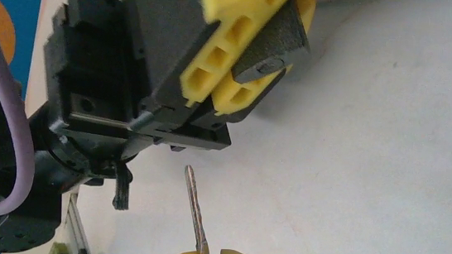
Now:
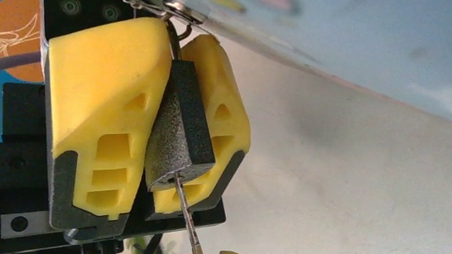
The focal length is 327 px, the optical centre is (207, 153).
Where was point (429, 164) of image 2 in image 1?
[343, 137]
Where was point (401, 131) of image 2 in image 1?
[324, 116]
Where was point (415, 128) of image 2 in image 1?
[334, 112]
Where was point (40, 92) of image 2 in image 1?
moved
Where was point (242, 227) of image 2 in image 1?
[185, 216]
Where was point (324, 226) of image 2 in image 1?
[262, 199]
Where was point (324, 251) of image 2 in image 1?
[261, 221]
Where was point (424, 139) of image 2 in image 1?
[340, 119]
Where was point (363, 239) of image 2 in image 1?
[294, 203]
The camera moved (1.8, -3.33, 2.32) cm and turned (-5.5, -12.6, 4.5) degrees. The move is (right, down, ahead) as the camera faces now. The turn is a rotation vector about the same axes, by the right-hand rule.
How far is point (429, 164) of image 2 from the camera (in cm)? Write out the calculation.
Same point in image 1: (343, 137)
Lens distortion: small
With the camera's turn undone = (343, 137) rotated by (5.5, 12.6, -4.5) degrees = (436, 86)
Parallax in y = 86 − 164 = -78 px
Pixels from centre = 86 − 153 = -67 px
Depth = (focal length × move down − pixels from centre × move ahead) ÷ parallax = (327 × (-3.33) − (-67) × 2.32) ÷ (-78) = (-1088.91 − (-155.44)) ÷ (-78) = -933.47 ÷ (-78) = 12.0 cm
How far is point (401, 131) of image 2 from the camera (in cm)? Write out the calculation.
Same point in image 1: (324, 116)
Lens distortion: small
With the camera's turn undone = (324, 116) rotated by (5.5, 12.6, -4.5) degrees = (412, 64)
Parallax in y = 64 − 131 = -67 px
Pixels from centre = 64 − 153 = -89 px
Depth = (focal length × move down − pixels from centre × move ahead) ÷ parallax = (327 × (-3.33) − (-89) × 2.32) ÷ (-67) = (-1088.91 − (-206.48)) ÷ (-67) = -882.43 ÷ (-67) = 13.2 cm
